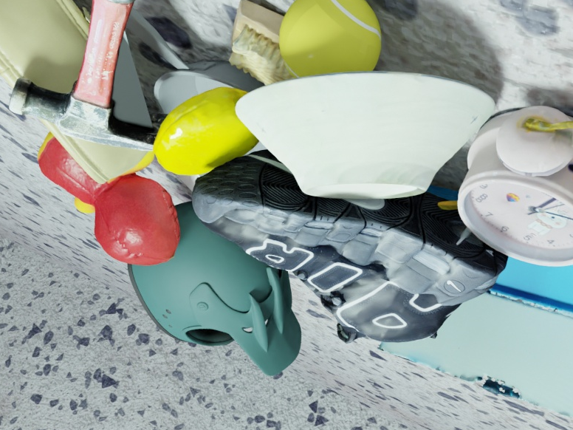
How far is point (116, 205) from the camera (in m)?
0.80
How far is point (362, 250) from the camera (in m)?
0.52
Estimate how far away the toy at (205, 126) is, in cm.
53.1
